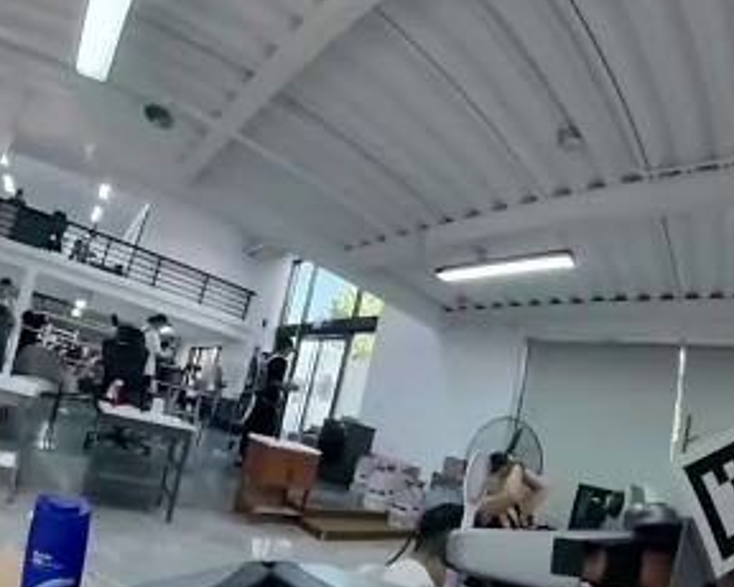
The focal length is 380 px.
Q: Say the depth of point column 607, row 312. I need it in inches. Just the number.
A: 156
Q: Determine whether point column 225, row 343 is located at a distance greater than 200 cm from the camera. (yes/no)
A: yes
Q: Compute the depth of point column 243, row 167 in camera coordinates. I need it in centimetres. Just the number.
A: 302
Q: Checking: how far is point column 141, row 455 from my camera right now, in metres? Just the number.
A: 2.86
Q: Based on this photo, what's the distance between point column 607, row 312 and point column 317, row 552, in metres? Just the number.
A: 3.69
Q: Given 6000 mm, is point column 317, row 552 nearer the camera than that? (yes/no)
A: yes
